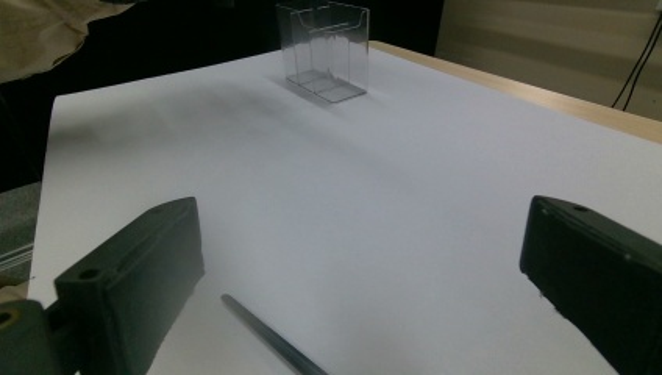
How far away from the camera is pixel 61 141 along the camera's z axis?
0.380 metres

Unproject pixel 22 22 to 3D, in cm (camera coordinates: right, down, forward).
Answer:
(-29.2, -15.8, 32.1)

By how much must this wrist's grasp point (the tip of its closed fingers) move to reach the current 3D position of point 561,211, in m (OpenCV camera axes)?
(0.041, -0.003, -0.039)

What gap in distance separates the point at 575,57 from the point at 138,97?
4.507 feet

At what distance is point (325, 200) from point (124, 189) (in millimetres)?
182

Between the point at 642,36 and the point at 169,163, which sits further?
the point at 642,36

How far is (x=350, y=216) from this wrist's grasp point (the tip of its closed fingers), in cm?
14.6

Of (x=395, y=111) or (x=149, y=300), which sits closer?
(x=149, y=300)

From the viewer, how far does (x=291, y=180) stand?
299 millimetres

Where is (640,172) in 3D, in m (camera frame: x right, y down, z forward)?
(0.257, -0.013, 0.277)

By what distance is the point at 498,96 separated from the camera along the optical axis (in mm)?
412

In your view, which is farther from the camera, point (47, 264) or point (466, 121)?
point (466, 121)

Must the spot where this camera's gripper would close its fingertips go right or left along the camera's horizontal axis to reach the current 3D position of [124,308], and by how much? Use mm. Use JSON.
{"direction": "left", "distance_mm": 46}

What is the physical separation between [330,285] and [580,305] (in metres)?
0.152

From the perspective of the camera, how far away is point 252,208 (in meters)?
0.271

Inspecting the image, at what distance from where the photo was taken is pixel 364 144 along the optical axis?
341 millimetres

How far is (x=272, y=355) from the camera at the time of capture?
17.4 centimetres

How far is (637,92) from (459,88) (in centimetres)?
110.1

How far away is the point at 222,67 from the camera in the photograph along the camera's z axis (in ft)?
1.858

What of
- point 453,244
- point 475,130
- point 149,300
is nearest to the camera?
point 149,300

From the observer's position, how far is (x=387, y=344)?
0.175 m

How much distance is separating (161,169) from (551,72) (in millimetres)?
1414

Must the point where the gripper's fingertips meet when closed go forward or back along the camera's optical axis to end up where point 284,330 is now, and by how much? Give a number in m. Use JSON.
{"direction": "forward", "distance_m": 0.073}

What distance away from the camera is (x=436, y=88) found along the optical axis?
1.448 feet

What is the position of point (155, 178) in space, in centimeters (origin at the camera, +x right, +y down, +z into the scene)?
(-16.1, -0.9, 31.2)

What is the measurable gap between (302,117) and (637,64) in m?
1.270

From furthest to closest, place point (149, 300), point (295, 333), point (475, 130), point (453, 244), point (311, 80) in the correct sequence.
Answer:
point (311, 80) → point (475, 130) → point (453, 244) → point (295, 333) → point (149, 300)
